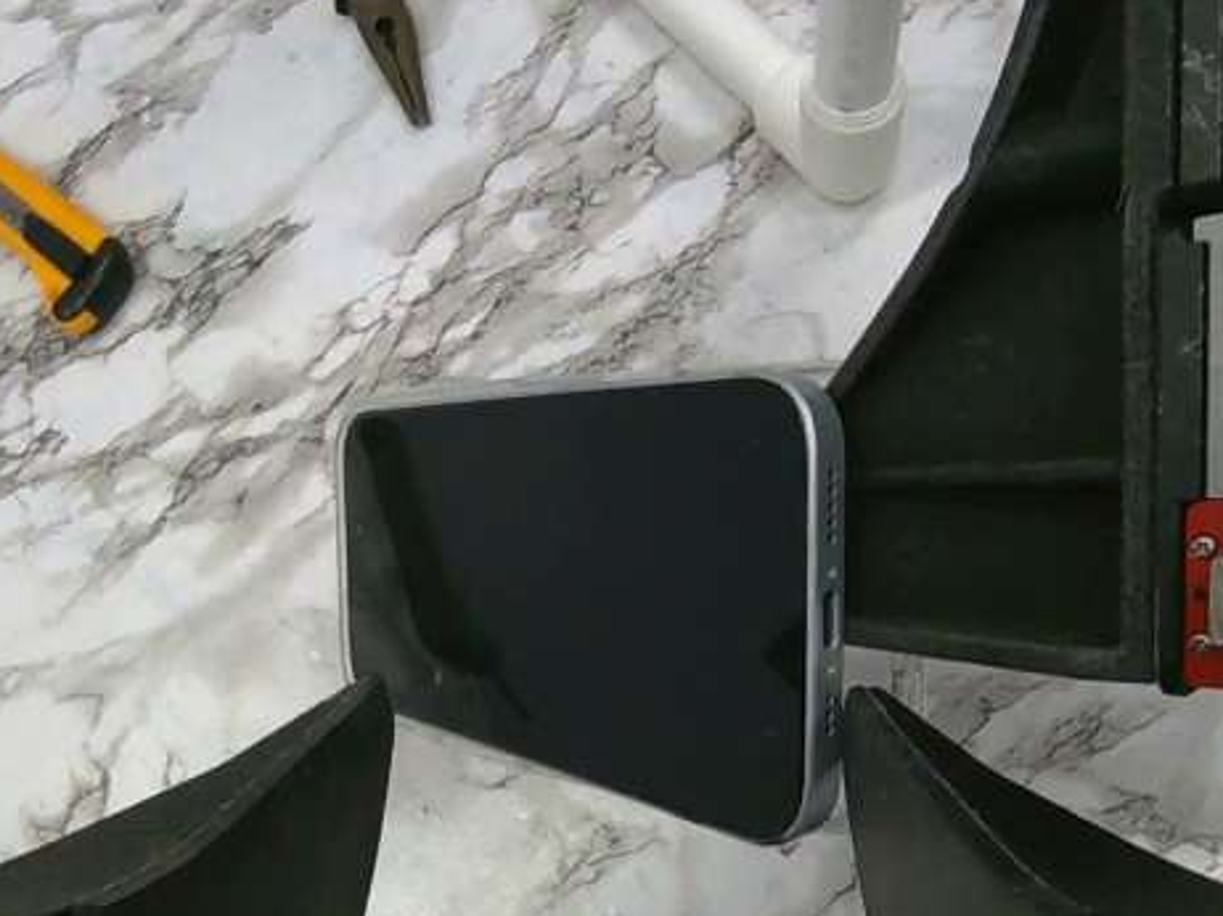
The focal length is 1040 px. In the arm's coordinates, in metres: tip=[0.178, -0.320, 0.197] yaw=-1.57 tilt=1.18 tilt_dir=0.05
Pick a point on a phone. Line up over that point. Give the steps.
Phone: at (591, 573)
Going straight down, the gripper lands at: (637, 735)
Gap right in the image ≈ -0.008 m
Gap up in the image ≈ 0.028 m
Image right, in the arm's axes = (cos(yaw), sin(yaw)) = (cos(-1.57), sin(-1.57)) = (0.001, -1.000)
Image up, in the arm's axes = (-sin(yaw), cos(yaw)) = (1.000, 0.001)
Move = gap right * image right + gap up * image up = -0.008 * (0.001, -1.000) + 0.028 * (1.000, 0.001) = (0.028, 0.008) m
Goal = tip + move = (0.178, -0.320) + (0.028, 0.008) = (0.206, -0.312) m
Length of the move = sqrt(0.028^2 + 0.008^2) = 0.029 m
Lined up already (within 0.02 m)? 0.029 >= 0.02, so no
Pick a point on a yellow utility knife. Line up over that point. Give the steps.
Yellow utility knife: at (86, 274)
Going straight down, the gripper lands at: (637, 735)
Gap right in the image ≈ -0.233 m
Gap up in the image ≈ 0.200 m
Image right, in the arm's axes = (cos(yaw), sin(yaw)) = (cos(-1.57), sin(-1.57)) = (0.001, -1.000)
Image up, in the arm's axes = (-sin(yaw), cos(yaw)) = (1.000, 0.001)
Move = gap right * image right + gap up * image up = -0.233 * (0.001, -1.000) + 0.200 * (1.000, 0.001) = (0.200, 0.233) m
Goal = tip + move = (0.178, -0.320) + (0.200, 0.233) = (0.378, -0.087) m
Length of the move = sqrt(0.200^2 + 0.233^2) = 0.307 m
Lined up already (within 0.02 m)? 0.307 >= 0.02, so no
